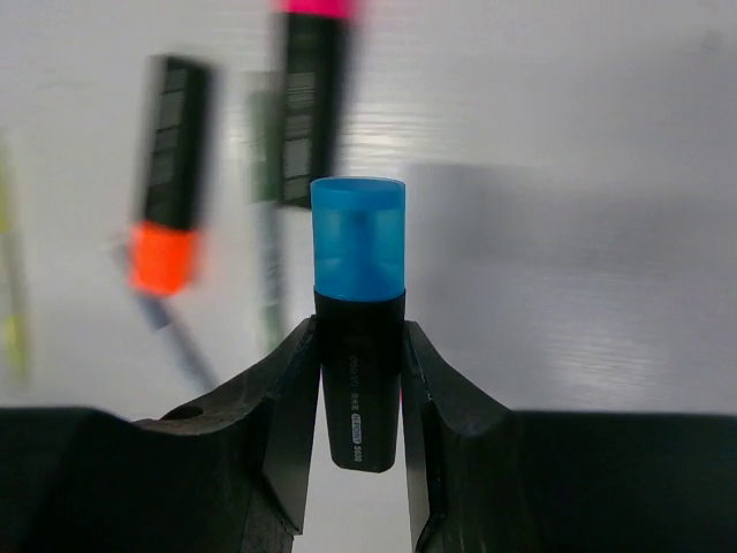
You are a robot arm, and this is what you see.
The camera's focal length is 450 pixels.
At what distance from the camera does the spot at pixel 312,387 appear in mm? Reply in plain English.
About 116mm.
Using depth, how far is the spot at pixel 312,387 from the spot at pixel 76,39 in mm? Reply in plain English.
It's about 211mm.
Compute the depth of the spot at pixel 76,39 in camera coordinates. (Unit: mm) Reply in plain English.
Somewhere near 211mm.
